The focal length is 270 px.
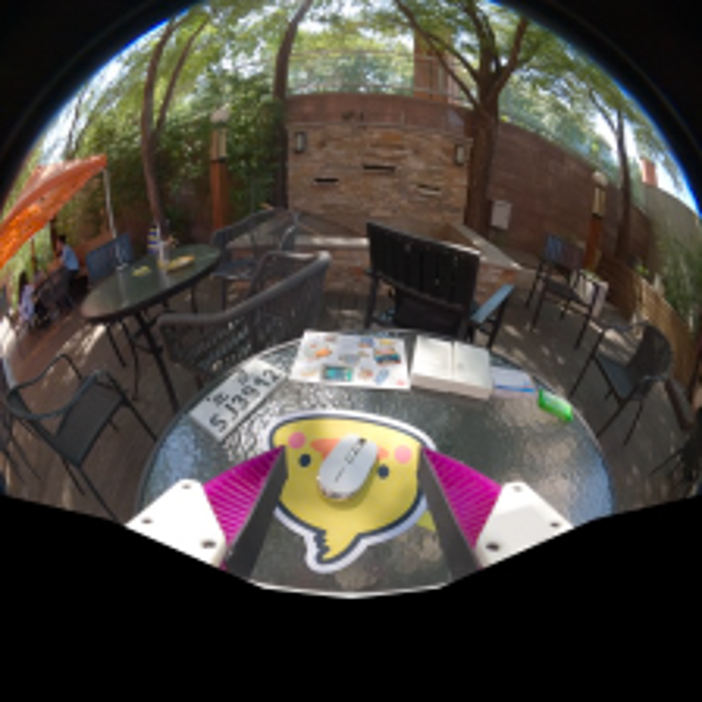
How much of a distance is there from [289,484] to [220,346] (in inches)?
34.35

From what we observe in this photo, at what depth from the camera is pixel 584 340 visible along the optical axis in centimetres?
205.4

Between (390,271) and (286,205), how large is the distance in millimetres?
3313

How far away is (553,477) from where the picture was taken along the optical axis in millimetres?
305

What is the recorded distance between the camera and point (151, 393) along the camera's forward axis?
1.293 m

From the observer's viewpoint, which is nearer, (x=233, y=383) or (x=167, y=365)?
(x=233, y=383)

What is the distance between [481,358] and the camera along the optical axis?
498 mm

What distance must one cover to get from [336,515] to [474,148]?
14.317ft

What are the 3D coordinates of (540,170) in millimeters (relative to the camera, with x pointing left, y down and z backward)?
(-3167, -3001, -2915)

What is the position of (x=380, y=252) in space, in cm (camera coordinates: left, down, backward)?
(-11.7, -39.1, -104.6)

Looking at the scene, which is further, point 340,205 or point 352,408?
point 340,205

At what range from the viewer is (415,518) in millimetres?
282

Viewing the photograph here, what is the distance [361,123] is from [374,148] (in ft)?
1.472

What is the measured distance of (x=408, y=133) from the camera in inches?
111.58

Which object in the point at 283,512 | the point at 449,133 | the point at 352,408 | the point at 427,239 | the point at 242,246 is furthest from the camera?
the point at 449,133

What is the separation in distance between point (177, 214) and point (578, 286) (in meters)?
5.376

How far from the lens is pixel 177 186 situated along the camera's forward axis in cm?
282.6

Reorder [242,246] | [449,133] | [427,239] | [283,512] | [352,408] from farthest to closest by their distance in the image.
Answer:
[449,133]
[242,246]
[427,239]
[352,408]
[283,512]

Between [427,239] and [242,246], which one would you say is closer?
[427,239]

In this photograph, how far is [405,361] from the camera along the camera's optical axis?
1.709ft

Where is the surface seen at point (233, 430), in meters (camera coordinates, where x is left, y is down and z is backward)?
(0.177, 0.121, -0.373)

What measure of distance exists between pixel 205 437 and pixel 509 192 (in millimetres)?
4845

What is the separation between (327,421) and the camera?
40.3 centimetres
